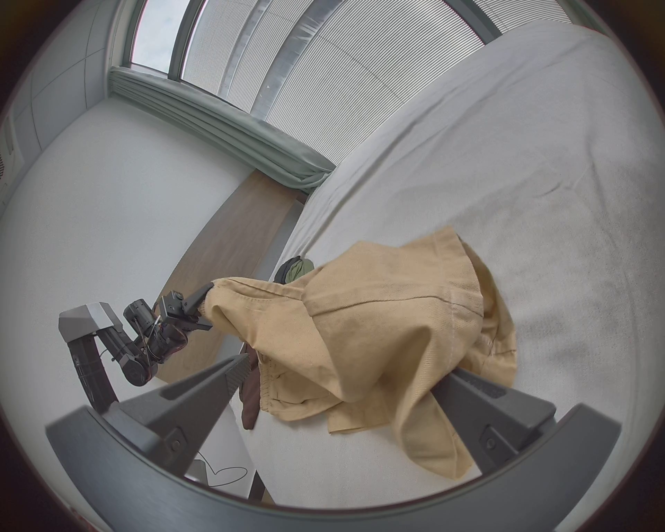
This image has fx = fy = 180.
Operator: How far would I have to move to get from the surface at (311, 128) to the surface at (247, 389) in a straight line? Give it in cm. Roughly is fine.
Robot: 141cm
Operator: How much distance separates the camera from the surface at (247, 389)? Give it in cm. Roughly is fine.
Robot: 42cm
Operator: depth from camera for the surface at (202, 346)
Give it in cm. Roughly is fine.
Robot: 70cm
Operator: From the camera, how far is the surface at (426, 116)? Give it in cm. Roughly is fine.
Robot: 40cm
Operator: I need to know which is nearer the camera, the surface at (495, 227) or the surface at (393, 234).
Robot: the surface at (495, 227)
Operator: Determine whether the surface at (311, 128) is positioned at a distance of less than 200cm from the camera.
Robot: yes
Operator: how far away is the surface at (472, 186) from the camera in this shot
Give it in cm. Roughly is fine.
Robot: 19cm
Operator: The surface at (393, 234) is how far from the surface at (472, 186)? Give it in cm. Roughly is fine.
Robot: 14cm
